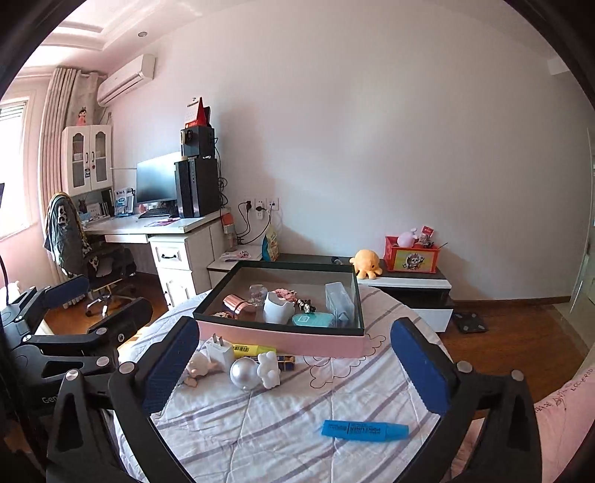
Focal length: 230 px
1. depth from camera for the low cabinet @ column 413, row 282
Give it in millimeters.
1167mm
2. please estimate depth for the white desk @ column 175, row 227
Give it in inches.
45.2in
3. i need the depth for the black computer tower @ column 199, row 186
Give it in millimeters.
1275mm
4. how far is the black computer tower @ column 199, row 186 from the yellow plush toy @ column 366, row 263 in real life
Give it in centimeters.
108.8cm
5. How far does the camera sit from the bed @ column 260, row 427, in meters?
0.216m
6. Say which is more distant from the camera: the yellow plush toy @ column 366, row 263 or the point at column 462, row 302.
the point at column 462, row 302
